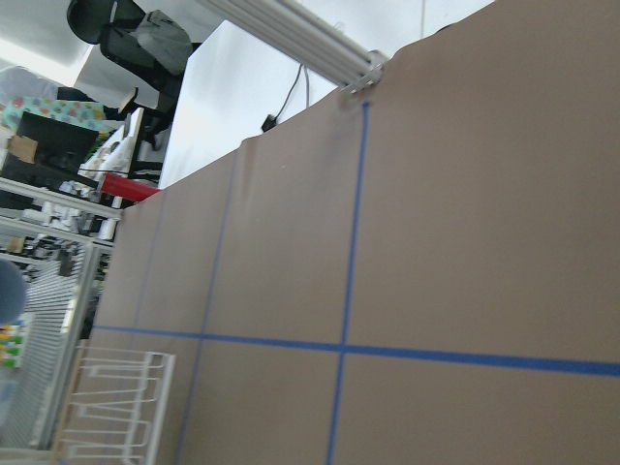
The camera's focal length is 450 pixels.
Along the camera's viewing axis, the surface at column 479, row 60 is 518 millimetres out.
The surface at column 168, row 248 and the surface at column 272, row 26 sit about 771 millimetres from each other.
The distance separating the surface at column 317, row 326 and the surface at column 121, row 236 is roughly 1177 millimetres.
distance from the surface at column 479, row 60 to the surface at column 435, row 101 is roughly 67 millimetres
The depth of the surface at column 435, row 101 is 558 millimetres.
